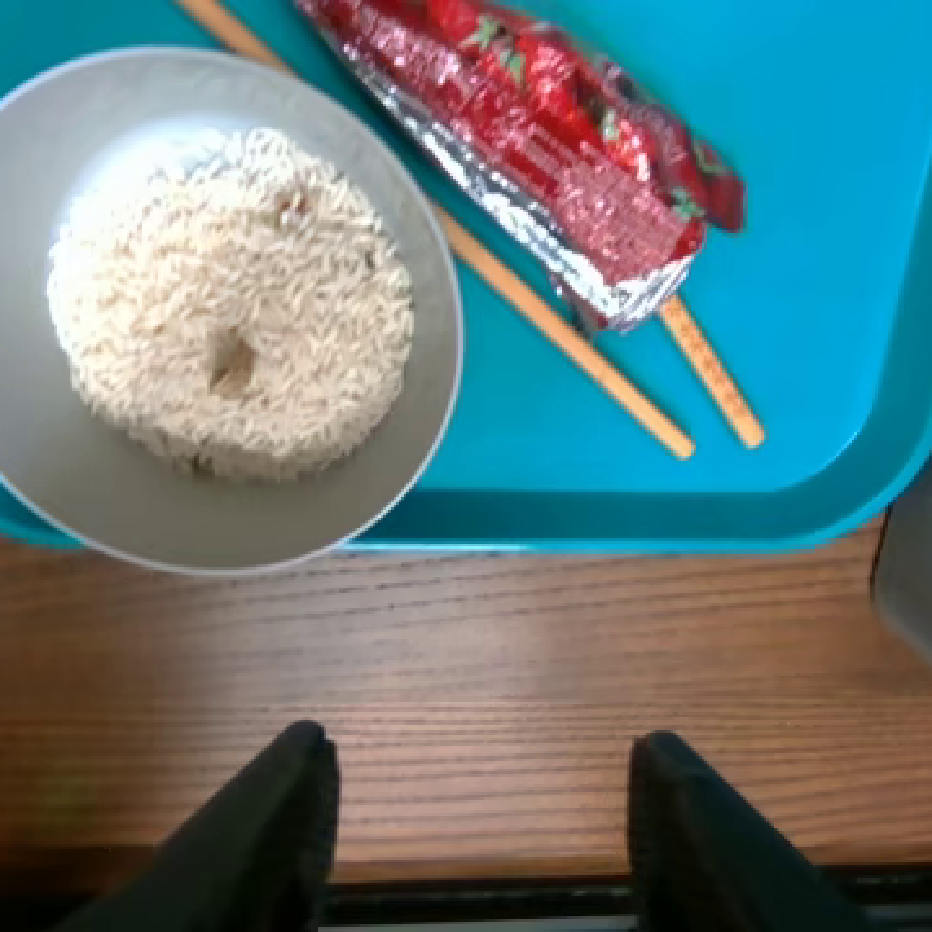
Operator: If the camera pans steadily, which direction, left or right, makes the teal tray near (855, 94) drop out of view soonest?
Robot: Left
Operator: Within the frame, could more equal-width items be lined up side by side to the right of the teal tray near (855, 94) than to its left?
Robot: No
